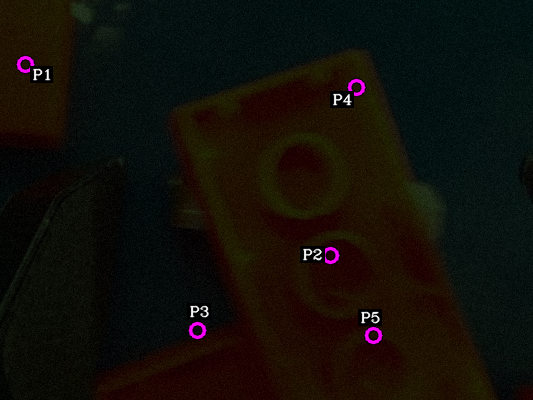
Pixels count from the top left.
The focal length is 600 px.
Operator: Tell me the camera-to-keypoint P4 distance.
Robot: 0.093 m
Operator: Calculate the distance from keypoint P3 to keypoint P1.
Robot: 0.054 m
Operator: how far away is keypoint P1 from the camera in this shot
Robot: 0.091 m
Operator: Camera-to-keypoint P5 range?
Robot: 0.086 m
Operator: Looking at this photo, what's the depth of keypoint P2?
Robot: 0.090 m
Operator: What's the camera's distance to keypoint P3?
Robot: 0.108 m
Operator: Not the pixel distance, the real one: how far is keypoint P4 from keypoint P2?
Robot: 0.026 m
